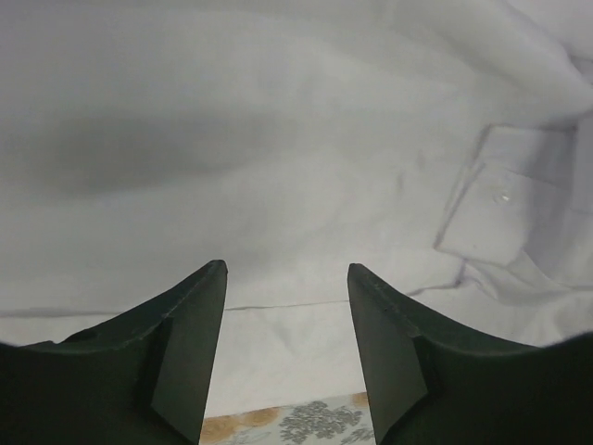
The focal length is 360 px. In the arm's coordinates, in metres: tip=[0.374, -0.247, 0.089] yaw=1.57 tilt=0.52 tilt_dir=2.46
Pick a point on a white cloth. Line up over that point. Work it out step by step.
White cloth: at (289, 139)
Going straight down, the gripper lands at: (248, 208)
Offset right in the image ≈ 0.024 m
Offset up in the image ≈ 0.037 m
Image right, in the arm's axes = (cos(yaw), sin(yaw)) = (cos(1.57), sin(1.57)) = (0.001, 1.000)
Image up, in the arm's axes = (-sin(yaw), cos(yaw)) = (-1.000, 0.001)
Move = offset right · image right + offset up · image up = 0.024 · (0.001, 1.000) + 0.037 · (-1.000, 0.001) = (-0.037, 0.024) m
Target = tip + move = (0.374, -0.247) + (-0.037, 0.024) = (0.337, -0.223) m
Length of the move = √((-0.037)² + 0.024²) = 0.044 m
Already lined up (within 0.02 m)? 0.044 ≥ 0.02, so no
